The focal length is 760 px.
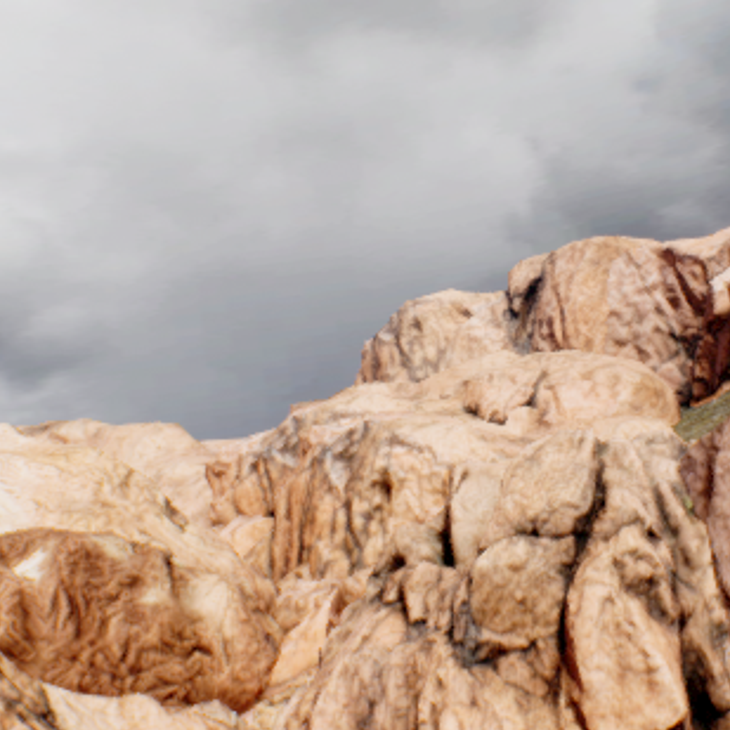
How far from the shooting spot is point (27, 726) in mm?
35263

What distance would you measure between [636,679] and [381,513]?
50.7 meters

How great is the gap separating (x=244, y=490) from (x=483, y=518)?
67091mm

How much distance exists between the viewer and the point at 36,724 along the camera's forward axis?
3594 centimetres

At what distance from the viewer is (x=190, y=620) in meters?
45.3

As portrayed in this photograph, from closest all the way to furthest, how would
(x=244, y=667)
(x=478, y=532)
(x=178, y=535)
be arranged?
1. (x=478, y=532)
2. (x=244, y=667)
3. (x=178, y=535)

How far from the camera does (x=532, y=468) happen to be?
55.0 feet

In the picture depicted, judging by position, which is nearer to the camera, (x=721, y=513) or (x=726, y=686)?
(x=726, y=686)

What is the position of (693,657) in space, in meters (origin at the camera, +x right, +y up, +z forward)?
(6.26, -5.49, 14.08)

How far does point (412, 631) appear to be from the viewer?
17.7m

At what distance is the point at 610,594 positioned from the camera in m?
14.1

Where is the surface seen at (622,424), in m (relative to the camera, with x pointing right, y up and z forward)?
(22.29, -5.05, 62.71)

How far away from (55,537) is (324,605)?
1717 centimetres

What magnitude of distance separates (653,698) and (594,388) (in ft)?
207

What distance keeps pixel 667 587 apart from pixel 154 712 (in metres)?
33.1

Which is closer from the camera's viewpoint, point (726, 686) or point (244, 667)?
point (726, 686)

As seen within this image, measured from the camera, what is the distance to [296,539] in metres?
70.0

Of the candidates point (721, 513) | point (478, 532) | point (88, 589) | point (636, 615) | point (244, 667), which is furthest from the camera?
point (244, 667)

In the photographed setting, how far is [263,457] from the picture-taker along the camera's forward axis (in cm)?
8329

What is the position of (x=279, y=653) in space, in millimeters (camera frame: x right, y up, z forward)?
(-4439, -17146, 50181)

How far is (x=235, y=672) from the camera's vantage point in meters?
46.2

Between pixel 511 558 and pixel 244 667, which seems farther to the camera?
pixel 244 667

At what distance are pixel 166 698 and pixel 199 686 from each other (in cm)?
198
